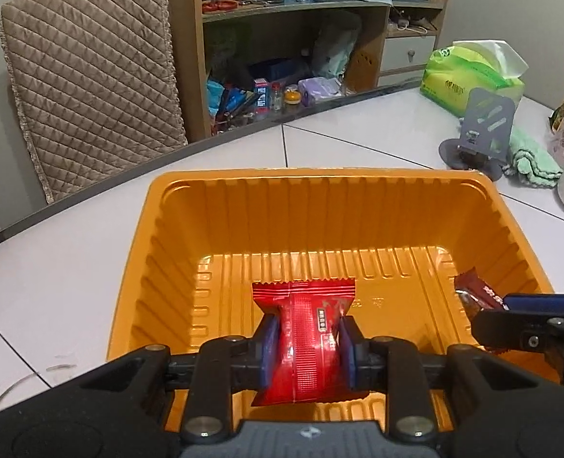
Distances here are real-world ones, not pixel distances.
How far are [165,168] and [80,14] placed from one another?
61.4 cm

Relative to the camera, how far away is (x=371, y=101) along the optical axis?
0.50 m

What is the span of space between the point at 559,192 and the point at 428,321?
0.918 feet

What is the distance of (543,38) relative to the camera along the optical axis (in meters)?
0.78

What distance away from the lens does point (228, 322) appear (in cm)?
25.2

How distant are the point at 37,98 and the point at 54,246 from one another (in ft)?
2.06

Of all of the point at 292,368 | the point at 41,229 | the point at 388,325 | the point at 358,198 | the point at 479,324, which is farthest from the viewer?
the point at 41,229

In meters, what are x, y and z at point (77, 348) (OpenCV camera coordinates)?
(-0.157, 0.089, 0.232)

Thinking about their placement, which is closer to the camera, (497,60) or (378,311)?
(378,311)

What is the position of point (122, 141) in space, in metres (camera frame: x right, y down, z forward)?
(-0.434, -0.234, 0.888)

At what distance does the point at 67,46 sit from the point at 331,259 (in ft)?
2.64

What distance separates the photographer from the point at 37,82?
0.66 m

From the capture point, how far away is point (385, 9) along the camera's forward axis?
2.955ft

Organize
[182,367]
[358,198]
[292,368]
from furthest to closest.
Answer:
[358,198]
[292,368]
[182,367]

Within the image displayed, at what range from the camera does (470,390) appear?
0.07 m

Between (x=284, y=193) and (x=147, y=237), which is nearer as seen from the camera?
(x=147, y=237)

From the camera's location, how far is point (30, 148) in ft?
2.41

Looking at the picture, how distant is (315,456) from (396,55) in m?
1.23

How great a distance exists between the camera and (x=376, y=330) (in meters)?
0.25

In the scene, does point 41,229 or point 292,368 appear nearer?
point 292,368

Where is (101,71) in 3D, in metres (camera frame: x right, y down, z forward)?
(-0.451, -0.386, 0.747)

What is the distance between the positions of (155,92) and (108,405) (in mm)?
935

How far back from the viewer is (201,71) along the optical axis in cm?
75.9
